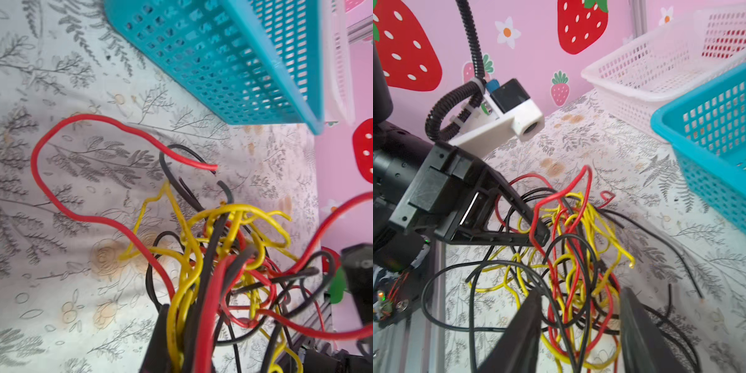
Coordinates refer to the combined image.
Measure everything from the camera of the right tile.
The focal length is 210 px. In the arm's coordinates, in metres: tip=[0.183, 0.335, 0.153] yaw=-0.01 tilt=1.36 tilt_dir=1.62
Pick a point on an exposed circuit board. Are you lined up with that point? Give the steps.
Exposed circuit board: at (382, 305)
Where the gripper would land if it went straight down: (623, 372)
Gap right in the image ≈ -0.311 m
Gap up in the image ≈ 0.080 m
Image right, in the arm's axes = (cos(yaw), sin(yaw)) = (cos(-0.01), sin(-0.01)) = (1.000, -0.010)
Image up, in the arm's axes = (-sin(yaw), cos(yaw)) = (0.010, 1.000)
Move = gap right × image right + gap up × image up = -0.311 × (1.000, -0.010) + 0.080 × (0.010, 1.000) = (-0.310, 0.083) m
New position = tip + move = (0.183, 0.335) + (-0.310, 0.083) = (-0.127, 0.418) m
Distance to move = √((-0.310)² + 0.083²) = 0.321 m
Lined up (within 0.02 m)? 0.321 ≥ 0.02, so no
